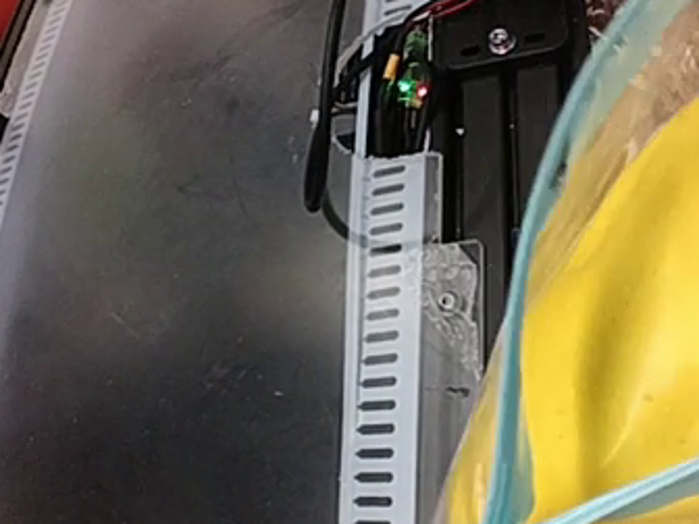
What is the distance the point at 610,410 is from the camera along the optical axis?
7.7 cm

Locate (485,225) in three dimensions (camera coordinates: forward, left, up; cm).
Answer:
(32.8, -6.3, 1.7)

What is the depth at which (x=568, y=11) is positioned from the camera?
0.343 meters

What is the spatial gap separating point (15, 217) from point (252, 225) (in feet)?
0.829

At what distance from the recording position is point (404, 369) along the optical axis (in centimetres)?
32.1

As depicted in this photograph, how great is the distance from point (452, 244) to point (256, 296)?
109mm

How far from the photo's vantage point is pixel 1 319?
494 millimetres

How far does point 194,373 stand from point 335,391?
91 millimetres

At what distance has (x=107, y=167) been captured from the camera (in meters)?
0.487

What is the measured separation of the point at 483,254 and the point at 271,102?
0.177 meters

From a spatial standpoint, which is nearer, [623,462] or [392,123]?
[623,462]

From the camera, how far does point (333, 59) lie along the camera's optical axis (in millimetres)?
401

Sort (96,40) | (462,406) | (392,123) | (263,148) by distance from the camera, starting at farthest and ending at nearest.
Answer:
(96,40), (263,148), (392,123), (462,406)

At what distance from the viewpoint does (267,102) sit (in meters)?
0.427

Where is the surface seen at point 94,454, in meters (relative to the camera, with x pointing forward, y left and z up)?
(0.398, 0.153, -0.113)

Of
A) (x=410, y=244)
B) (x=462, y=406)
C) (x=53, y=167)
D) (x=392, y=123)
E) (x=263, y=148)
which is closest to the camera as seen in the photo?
(x=462, y=406)

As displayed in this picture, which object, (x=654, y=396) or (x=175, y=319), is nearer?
(x=654, y=396)

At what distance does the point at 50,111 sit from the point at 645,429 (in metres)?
0.584

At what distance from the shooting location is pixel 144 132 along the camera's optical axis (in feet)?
1.570

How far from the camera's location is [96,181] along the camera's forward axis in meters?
0.488

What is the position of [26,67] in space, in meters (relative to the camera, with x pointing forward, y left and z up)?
(0.620, 0.312, 0.183)

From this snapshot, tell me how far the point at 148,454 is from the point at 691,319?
1.154 feet

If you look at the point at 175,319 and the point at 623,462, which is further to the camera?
the point at 175,319
